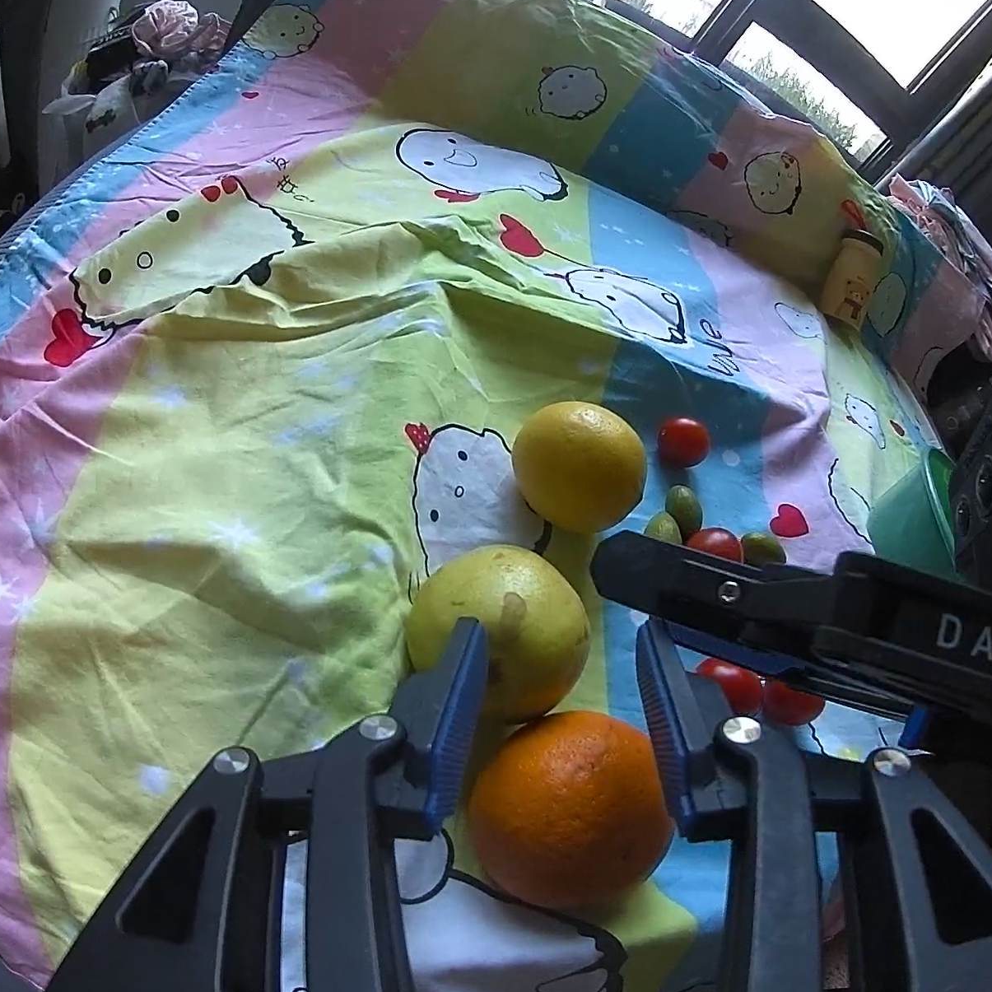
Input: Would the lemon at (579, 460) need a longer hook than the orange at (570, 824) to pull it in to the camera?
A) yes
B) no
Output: A
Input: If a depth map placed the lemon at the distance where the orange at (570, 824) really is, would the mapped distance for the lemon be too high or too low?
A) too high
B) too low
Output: B
